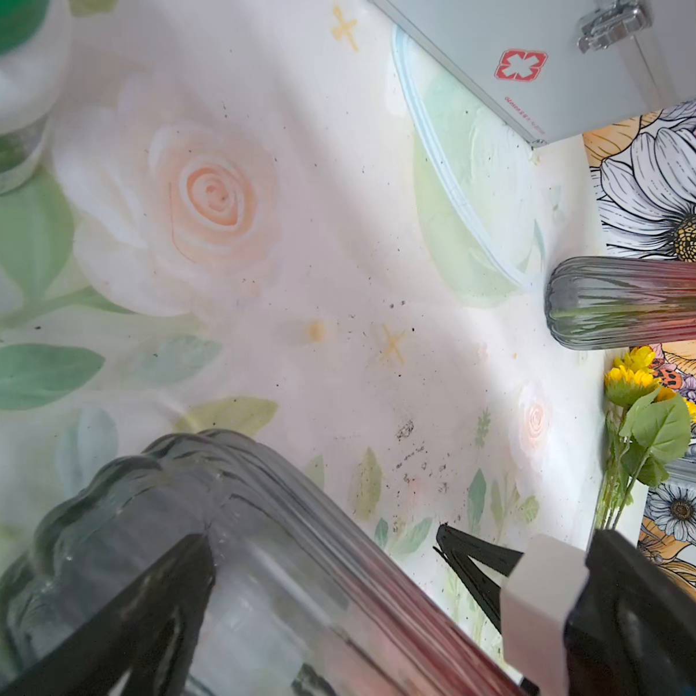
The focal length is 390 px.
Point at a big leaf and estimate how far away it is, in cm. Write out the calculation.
Position in the image: (12, 378)
Edge pixels: (21, 344), (21, 409)
Apparent span = 409 - 344 = 65 px
True span ~ 2.2 cm
Depth = focal length * true span / apparent span = 390 * 2.2 / 65 = 13.2 cm
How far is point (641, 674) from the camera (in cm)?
8.0
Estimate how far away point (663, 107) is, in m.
0.33
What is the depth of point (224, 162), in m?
0.18
